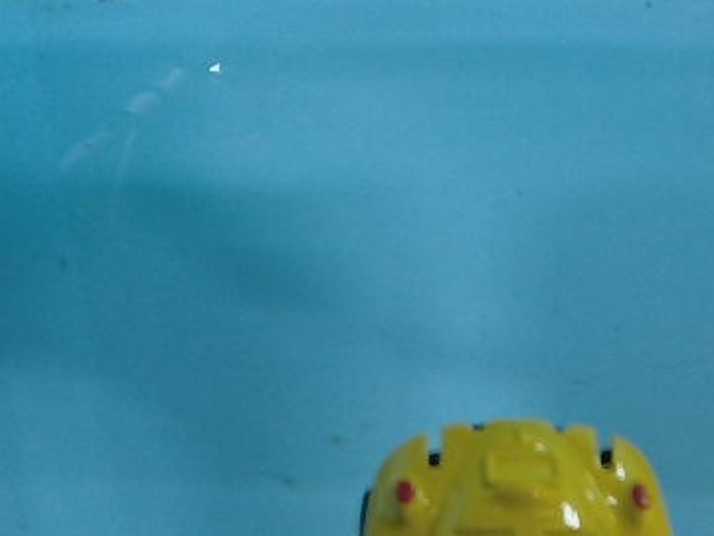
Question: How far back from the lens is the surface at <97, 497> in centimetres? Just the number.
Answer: 24.8

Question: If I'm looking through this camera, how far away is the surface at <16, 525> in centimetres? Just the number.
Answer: 25.5

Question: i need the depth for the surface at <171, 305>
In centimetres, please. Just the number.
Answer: 22.4

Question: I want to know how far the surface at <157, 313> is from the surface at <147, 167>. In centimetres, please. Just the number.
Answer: 3.6

